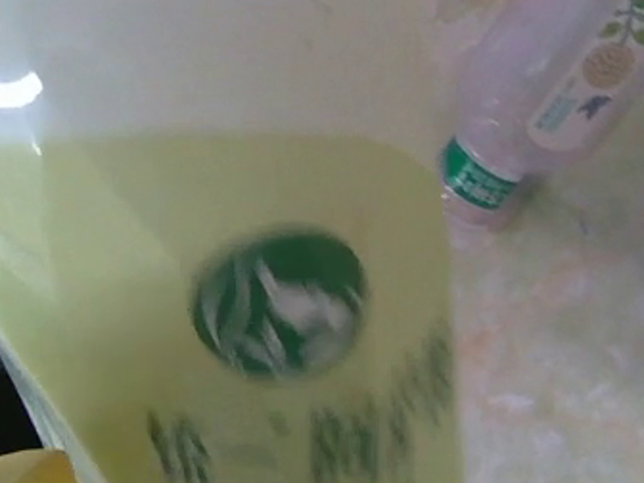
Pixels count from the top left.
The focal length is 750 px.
[request] Is the spot at x=560, y=43 or is the spot at x=94, y=138 the farther one from the camera?
[reply] The spot at x=560, y=43.
[request] The spot at x=64, y=280 and the spot at x=639, y=303: how much farther off is the second one?
[reply] 21.7 cm.
[request] 17 cm — is the spot at x=560, y=79 closer than that to the camera? Write 1 for yes and 0 for no.
[reply] 0
